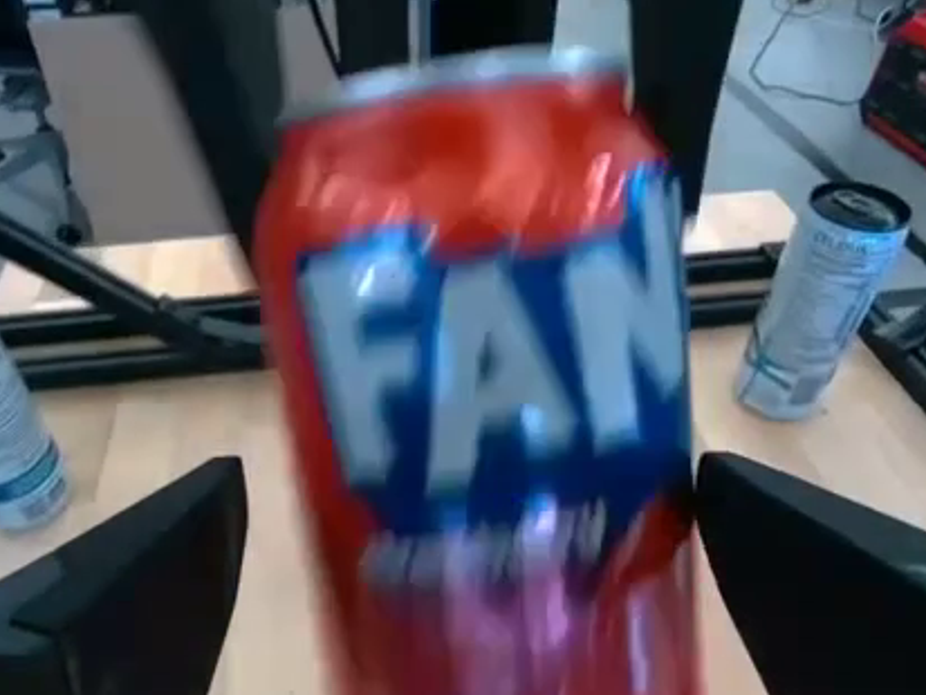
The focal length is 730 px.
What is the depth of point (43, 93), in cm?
175.8
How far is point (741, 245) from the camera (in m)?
0.66
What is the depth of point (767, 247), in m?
0.61
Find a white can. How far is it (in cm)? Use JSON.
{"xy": [848, 234], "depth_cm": 41.0}
